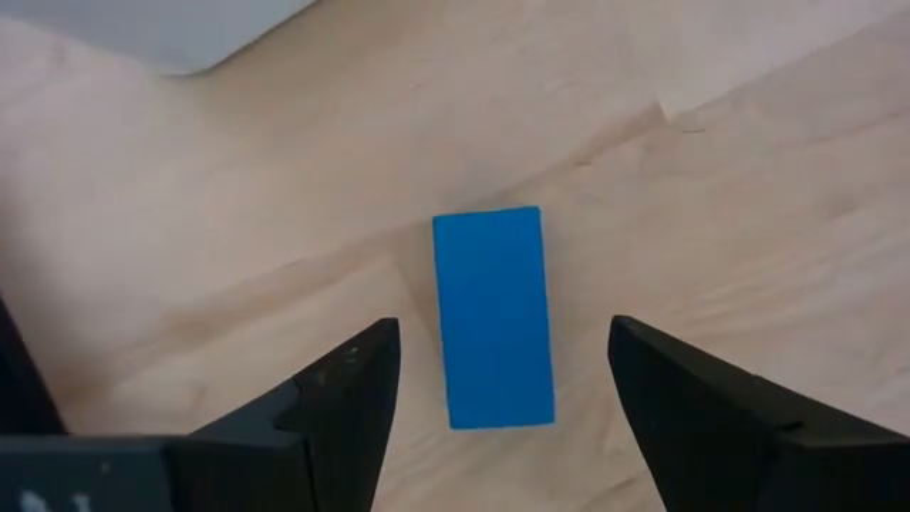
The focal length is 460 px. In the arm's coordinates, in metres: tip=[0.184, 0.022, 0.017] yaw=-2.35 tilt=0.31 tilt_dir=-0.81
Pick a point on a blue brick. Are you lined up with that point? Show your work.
Blue brick: at (491, 316)
Going straight down, the gripper lands at: (497, 331)
Offset right in the image ≈ -0.002 m
Offset up in the image ≈ 0.004 m
Image right, in the arm's axes = (cos(yaw), sin(yaw)) = (cos(-2.35), sin(-2.35)) = (-0.703, -0.711)
Image up, in the arm's axes = (-sin(yaw), cos(yaw)) = (0.711, -0.703)
Move = offset right × image right + offset up × image up = -0.002 × (-0.703, -0.711) + 0.004 × (0.711, -0.703) = (0.004, -0.001) m
Goal = tip + move = (0.184, 0.022) + (0.004, -0.001) = (0.188, 0.021) m
Length of the move = √(0.004² + (-0.001)²) = 0.004 m
Lined up (within 0.02 m)? 0.004 < 0.02, so yes
